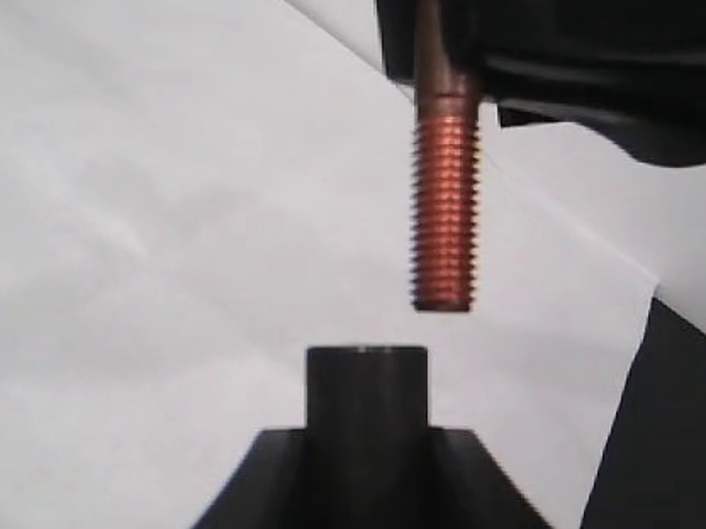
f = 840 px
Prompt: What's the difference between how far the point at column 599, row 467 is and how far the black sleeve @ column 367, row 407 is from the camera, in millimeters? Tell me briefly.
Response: Roughly 410 mm farther from the camera.

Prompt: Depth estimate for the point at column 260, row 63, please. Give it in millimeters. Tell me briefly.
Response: Estimated at 657 mm.

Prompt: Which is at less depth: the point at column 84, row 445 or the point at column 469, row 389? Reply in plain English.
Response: The point at column 84, row 445, by the look of it.

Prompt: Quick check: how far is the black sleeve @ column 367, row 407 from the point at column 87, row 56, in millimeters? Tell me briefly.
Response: roughly 514 mm

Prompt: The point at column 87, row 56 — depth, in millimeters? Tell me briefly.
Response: Maybe 564 mm.

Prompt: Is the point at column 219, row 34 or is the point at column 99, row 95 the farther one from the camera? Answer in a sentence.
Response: The point at column 219, row 34 is deeper.

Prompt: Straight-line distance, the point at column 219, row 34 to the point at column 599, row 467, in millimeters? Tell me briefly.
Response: Close to 421 mm.

